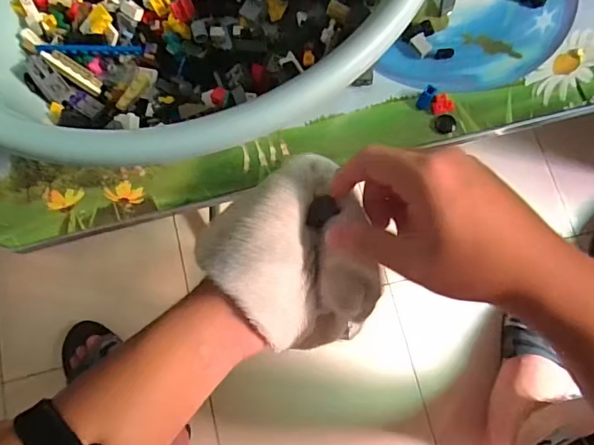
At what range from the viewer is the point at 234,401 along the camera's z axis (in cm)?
78.7

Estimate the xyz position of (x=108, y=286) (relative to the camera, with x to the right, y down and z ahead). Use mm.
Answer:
(-353, 120, 911)

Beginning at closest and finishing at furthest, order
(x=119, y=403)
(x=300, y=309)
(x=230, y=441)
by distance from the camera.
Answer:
1. (x=119, y=403)
2. (x=300, y=309)
3. (x=230, y=441)

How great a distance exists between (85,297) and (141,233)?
0.153 meters

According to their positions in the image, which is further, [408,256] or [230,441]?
[230,441]

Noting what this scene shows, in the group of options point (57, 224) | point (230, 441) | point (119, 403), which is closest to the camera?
point (119, 403)

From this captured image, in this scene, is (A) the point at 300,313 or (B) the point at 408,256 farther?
(A) the point at 300,313

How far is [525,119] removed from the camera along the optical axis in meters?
0.369

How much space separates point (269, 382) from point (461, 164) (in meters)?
0.626

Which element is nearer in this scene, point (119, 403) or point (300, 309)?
point (119, 403)

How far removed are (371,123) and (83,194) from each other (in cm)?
22.6

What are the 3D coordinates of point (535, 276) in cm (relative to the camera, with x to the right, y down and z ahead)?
(12.2, 2.8, 25.0)

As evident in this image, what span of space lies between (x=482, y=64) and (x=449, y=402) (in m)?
0.577

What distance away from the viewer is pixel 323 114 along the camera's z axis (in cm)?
37.5

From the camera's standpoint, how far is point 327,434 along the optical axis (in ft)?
2.643

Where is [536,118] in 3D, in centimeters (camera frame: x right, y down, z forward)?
(18.2, -7.9, 36.9)

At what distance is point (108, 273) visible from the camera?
0.910 meters

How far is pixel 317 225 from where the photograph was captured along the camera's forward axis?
13.27 inches

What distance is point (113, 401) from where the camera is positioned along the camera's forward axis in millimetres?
272

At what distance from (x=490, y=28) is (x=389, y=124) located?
4.67 inches

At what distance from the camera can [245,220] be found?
0.301m

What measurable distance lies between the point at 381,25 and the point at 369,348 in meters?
0.656

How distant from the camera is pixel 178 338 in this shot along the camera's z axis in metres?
0.293
